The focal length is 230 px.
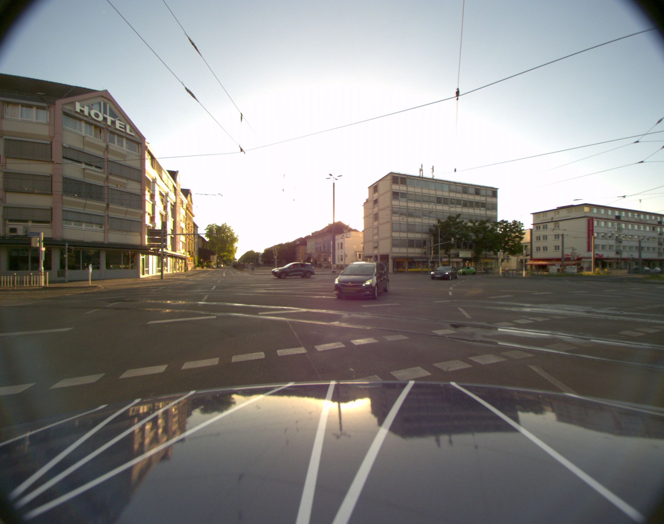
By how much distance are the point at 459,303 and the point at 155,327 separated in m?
10.3

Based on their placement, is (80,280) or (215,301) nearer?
(215,301)

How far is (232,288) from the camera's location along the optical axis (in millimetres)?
14912

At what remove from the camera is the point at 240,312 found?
304 inches

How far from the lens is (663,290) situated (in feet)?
47.4

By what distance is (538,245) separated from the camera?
62.0m

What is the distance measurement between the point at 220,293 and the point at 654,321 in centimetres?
1621

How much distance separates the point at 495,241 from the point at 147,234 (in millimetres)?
59724

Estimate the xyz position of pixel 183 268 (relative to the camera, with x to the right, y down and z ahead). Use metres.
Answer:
(-31.80, 0.83, 49.55)

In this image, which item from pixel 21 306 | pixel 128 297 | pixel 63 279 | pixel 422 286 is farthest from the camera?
pixel 63 279

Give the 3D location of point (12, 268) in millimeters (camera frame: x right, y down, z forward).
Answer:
(-28675, 374, 20820)

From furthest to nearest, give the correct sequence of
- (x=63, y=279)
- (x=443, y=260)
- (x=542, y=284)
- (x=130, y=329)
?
(x=443, y=260)
(x=63, y=279)
(x=542, y=284)
(x=130, y=329)

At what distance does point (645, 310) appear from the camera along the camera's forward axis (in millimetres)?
7855

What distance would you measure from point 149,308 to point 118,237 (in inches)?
953

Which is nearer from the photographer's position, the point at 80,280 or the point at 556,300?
the point at 556,300

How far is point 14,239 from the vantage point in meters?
20.6

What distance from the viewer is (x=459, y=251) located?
160ft

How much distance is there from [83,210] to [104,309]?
22.8 meters

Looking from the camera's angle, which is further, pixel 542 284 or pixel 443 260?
pixel 443 260

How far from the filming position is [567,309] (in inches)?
323

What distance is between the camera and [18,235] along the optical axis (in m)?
20.3

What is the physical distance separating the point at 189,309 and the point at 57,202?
24.8 metres

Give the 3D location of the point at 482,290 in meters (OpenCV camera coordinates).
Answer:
(8.54, 1.50, 13.35)
